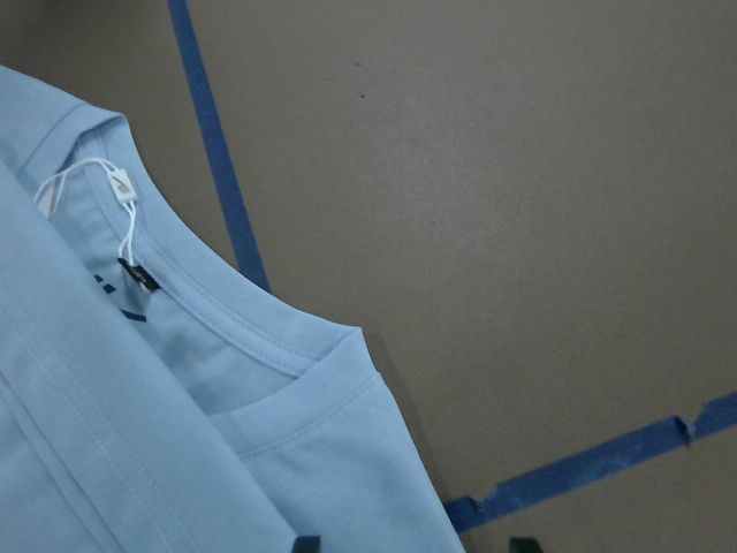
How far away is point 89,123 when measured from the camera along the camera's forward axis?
0.850ft

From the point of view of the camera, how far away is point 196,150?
0.251 m

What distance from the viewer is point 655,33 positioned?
0.872 ft

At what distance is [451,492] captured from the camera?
0.182 m

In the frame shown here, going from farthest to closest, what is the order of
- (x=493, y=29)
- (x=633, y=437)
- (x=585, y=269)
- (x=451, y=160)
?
(x=493, y=29)
(x=451, y=160)
(x=585, y=269)
(x=633, y=437)

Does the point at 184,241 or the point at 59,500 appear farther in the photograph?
the point at 184,241

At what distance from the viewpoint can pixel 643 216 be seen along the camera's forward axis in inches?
8.77

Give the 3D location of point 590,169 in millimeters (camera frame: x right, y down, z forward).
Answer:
(97, -46, 234)

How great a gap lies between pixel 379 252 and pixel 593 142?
0.364ft

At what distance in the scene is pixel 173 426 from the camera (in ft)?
0.617

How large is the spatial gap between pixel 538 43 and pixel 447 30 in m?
0.046

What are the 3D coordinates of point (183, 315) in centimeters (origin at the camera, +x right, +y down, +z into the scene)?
(-7.6, 1.6, 21.6)

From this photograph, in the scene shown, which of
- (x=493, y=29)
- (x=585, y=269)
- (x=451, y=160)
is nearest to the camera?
(x=585, y=269)

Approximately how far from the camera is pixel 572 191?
0.230 metres

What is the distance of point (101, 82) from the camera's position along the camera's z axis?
27.4 centimetres

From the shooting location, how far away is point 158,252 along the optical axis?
0.229m

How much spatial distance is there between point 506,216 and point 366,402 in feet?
0.323

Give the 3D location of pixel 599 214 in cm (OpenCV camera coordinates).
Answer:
(9.7, -2.5, 22.4)

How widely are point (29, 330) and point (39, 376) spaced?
0.065ft

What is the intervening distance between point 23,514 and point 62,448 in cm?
2.6

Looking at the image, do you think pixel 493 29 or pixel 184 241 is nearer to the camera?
pixel 184 241

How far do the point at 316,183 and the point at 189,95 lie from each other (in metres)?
0.087

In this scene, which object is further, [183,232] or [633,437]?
[183,232]
